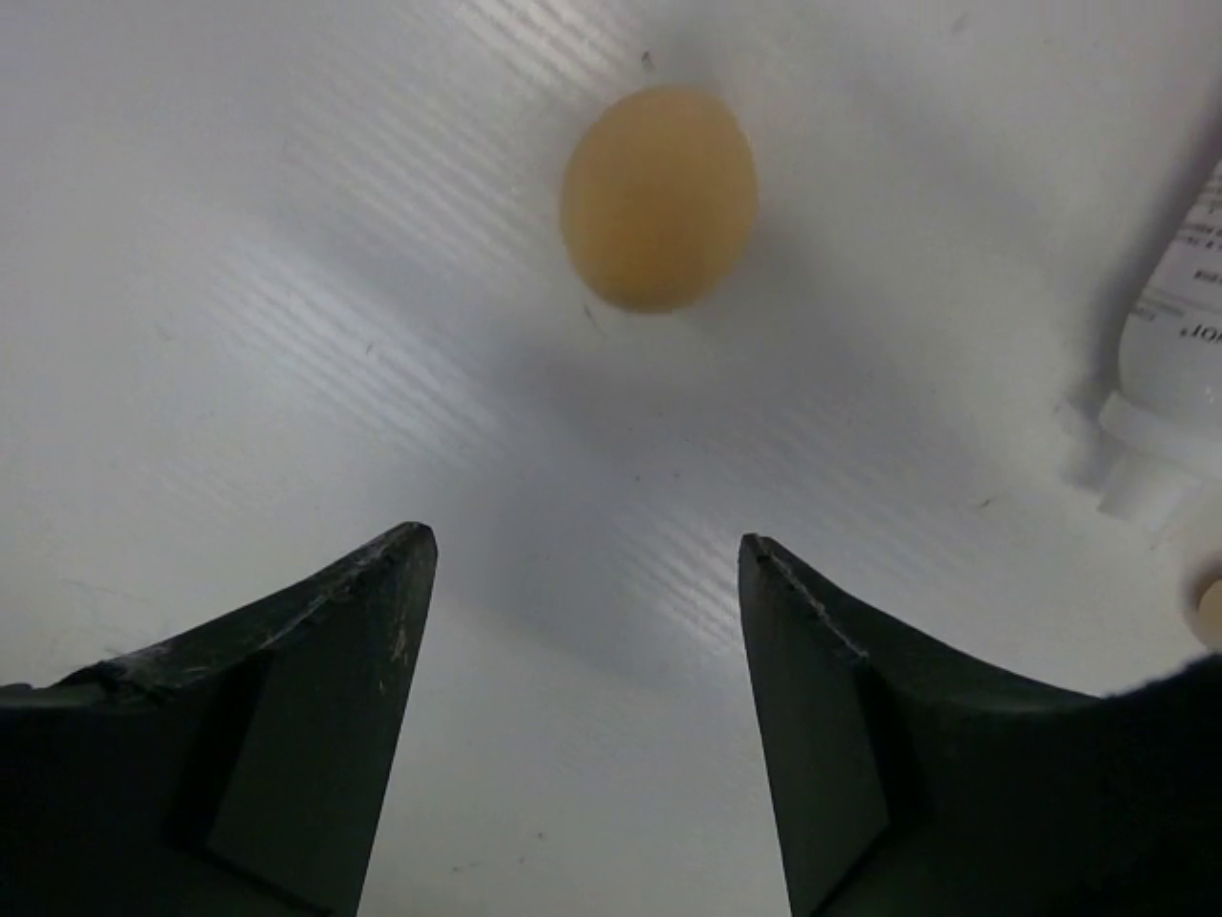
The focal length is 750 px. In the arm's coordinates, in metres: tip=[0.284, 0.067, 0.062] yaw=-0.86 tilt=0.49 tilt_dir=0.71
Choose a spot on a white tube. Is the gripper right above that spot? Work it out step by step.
White tube: pixel (1165, 409)
Spot straight below the gripper: (589, 453)
Error right in the picture ≈ 0.124 m
Error up in the picture ≈ 0.023 m
Picture right, in the arm's axes = (cos(yaw), sin(yaw)) = (cos(-0.86), sin(-0.86)) = (0.652, -0.758)
Picture up, in the arm's axes = (-sin(yaw), cos(yaw)) = (0.758, 0.652)
Move = error right × picture right + error up × picture up = 0.124 × (0.652, -0.758) + 0.023 × (0.758, 0.652) = (0.098, -0.079) m
New position = tip + move = (0.284, 0.067) + (0.098, -0.079) = (0.382, -0.012) m
Length of the move = √(0.098² + (-0.079)²) = 0.126 m
Lined up (within 0.02 m)? 0.126 ≥ 0.02, so no
